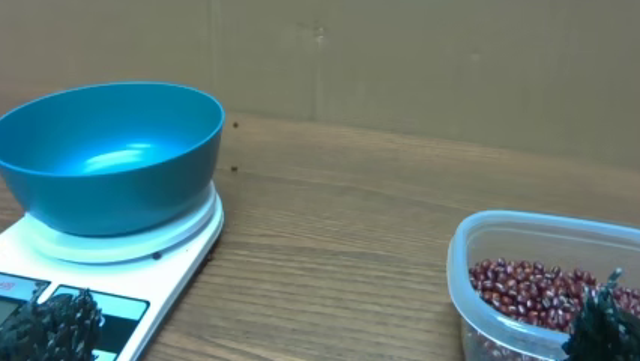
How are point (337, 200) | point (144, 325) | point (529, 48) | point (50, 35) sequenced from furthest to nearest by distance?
point (50, 35) > point (529, 48) > point (337, 200) > point (144, 325)

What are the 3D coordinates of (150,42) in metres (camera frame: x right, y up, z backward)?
(-0.229, 0.187, -0.657)

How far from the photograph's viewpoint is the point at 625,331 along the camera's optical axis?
7.9cm

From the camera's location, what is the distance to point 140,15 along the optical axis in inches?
25.30

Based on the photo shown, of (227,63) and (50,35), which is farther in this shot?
(50,35)

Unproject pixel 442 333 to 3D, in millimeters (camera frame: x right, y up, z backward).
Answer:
(84, -103, -337)

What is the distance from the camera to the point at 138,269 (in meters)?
0.35

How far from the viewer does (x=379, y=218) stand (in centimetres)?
45.5

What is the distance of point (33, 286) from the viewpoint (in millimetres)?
334

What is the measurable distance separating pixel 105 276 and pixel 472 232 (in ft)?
0.81

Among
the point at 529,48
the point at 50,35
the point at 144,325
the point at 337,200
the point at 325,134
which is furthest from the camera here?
the point at 50,35

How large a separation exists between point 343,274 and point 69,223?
0.20m

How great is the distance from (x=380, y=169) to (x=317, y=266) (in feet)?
0.59

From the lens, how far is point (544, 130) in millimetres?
574

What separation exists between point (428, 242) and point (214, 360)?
0.20 m

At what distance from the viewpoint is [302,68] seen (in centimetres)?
61.7

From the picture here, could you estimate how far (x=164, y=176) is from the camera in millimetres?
328

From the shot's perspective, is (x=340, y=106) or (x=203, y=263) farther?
(x=340, y=106)

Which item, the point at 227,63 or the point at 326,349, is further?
the point at 227,63

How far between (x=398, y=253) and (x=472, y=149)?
235 millimetres

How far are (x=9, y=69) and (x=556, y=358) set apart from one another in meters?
0.81

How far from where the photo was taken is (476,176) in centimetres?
53.1

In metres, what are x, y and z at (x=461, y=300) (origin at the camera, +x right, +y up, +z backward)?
(0.077, -0.065, -0.268)
